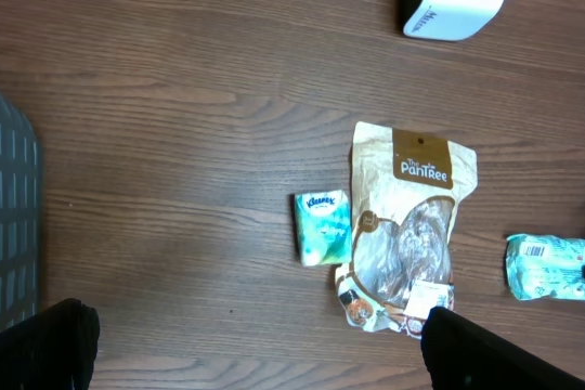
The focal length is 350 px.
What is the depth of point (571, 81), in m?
0.446
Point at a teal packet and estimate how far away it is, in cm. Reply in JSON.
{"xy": [323, 207], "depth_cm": 36.0}
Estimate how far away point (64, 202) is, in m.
0.355
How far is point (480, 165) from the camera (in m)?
0.424
